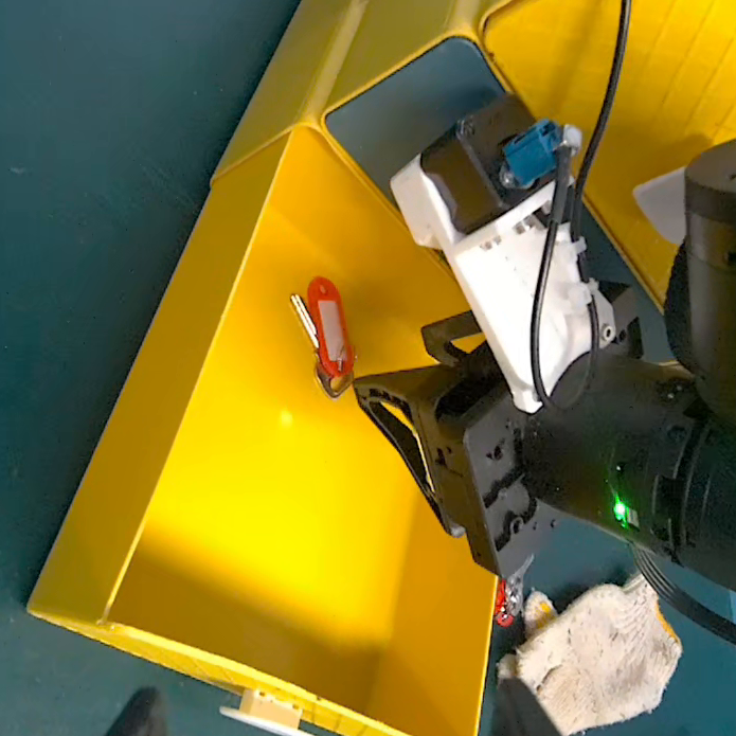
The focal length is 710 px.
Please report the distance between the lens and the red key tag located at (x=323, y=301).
34.5 centimetres

